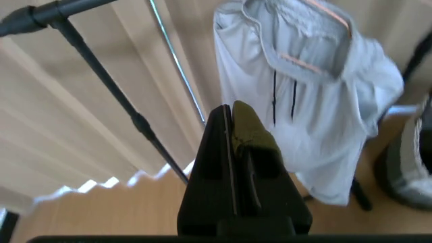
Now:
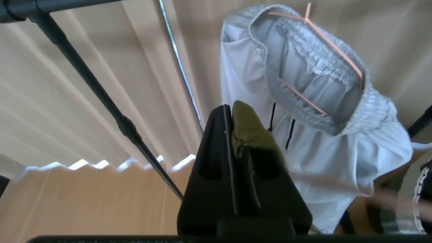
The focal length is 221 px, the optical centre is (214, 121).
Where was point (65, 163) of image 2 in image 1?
[74, 186]
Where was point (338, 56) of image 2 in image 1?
[324, 15]
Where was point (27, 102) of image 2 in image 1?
[33, 127]
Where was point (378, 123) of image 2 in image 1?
[369, 64]
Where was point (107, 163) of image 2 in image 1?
[116, 180]
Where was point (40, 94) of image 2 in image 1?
[45, 117]
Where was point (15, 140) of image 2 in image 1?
[22, 171]
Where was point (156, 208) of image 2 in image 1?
[172, 214]
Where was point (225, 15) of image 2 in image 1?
[214, 7]
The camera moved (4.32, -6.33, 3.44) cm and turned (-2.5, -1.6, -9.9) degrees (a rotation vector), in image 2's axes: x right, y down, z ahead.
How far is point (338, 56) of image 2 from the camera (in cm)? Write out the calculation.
In image 1: (324, 15)
Lens distortion: small
Corrected for the turn = (324, 15) rotated by (2.5, 1.6, 9.9) degrees = (352, 23)
Shift in y = 23 − 56 = -33 px
Pixels from centre = 23 − 121 = -98 px
Depth = (focal length × move down − pixels from centre × move ahead) / shift = (221 × (-6.33) − (-98) × 3.44) / (-33) = (-1398.93 − (-337.12)) / (-33) = -1061.81 / (-33) = 32.2 cm
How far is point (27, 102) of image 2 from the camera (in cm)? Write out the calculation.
In image 1: (33, 127)
Lens distortion: small
Corrected for the turn = (33, 127) rotated by (2.5, 1.6, 9.9) degrees = (45, 87)
Shift in x = 45 − 27 = 18 px
Pixels from centre = 45 − 214 = -169 px
Depth = (focal length × move right − pixels from centre × move ahead) / shift = (221 × 4.32 − (-169) × 3.44) / 18 = (954.72 − (-581.36)) / 18 = 1536.08 / 18 = 85.3 cm
